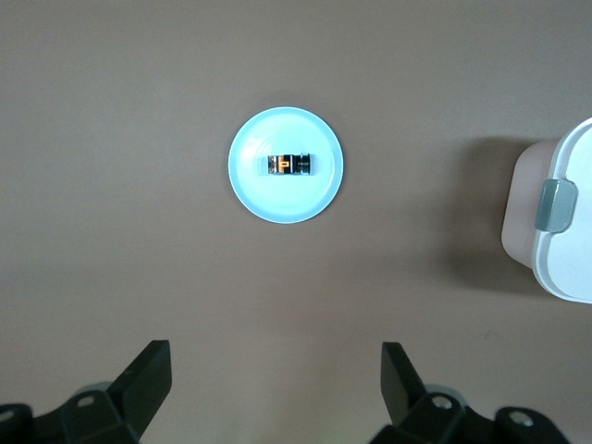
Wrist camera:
Q: vertical gripper-frame offset to the lidded box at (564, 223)?
A: 41 mm up.
Q: The lidded box: left or right of the hand?
A: Right.
